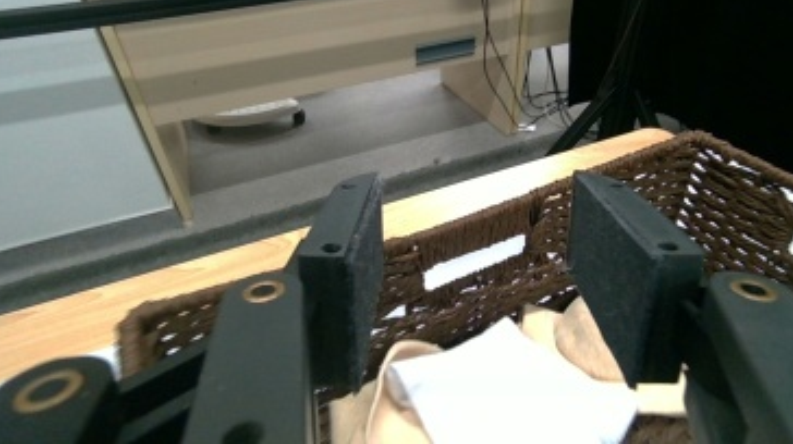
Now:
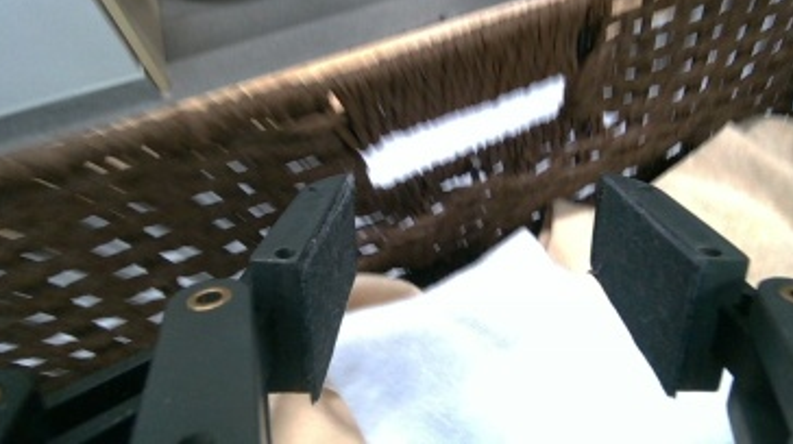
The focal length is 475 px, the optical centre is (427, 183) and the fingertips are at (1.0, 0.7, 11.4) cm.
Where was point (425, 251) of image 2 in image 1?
[449, 332]
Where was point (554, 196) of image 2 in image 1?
[524, 301]
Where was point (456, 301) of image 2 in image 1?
[466, 356]
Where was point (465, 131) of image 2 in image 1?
[473, 261]
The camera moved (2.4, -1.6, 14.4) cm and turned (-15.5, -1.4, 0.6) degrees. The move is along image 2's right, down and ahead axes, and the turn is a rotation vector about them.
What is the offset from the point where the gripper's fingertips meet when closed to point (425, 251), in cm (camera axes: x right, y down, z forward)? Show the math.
In image 1: (449, 332)
Lens distortion: small
Corrected for the turn = (449, 332) rotated by (15.5, 1.4, -0.6) degrees = (460, 199)
Shift in y = 199 - 251 = -52 px
Pixels from centre = 199 - 183 = 16 px
Depth = (focal length · move down - pixels from centre · move ahead) / shift = (475 · (-1.6) - 16 · 14.4) / (-52) = (-760 - 230.4) / (-52) = -990.4 / (-52) = 19.0 cm
Right of the camera = (x - centre x) · depth / focal length = (425 - 427) · 19.0 / 475 = -0.1 cm
Down from the camera = (y - centre y) · depth / focal length = (251 - 183) · 19.0 / 475 = 2.7 cm
From the fingertips = (right, down, depth) - fingertips = (-0.1, 2.7, 19.0) - (1.0, 0.7, 11.4) = (-1.1, 2.0, 7.6) cm
Between the fingers? no
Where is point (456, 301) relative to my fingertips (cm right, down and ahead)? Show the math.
In image 1: (466, 356)
Lens distortion: small
Corrected for the turn = (466, 356) rotated by (15.5, 1.4, -0.6) degrees = (476, 220)
Shift in y = 220 - 301 = -81 px
Pixels from centre = 220 - 183 = 37 px
Depth = (focal length · move down - pixels from centre · move ahead) / shift = (475 · (-1.6) - 37 · 14.4) / (-81) = (-760 - 532.8) / (-81) = -1292.8 / (-81) = 16.0 cm
Right of the camera = (x - centre x) · depth / focal length = (456 - 427) · 16.0 / 475 = 1.0 cm
Down from the camera = (y - centre y) · depth / focal length = (301 - 183) · 16.0 / 475 = 4.0 cm
From the fingertips = (right, down, depth) - fingertips = (1.0, 4.0, 16.0) - (1.0, 0.7, 11.4) = (0.0, 3.3, 4.6) cm
Between the fingers? no
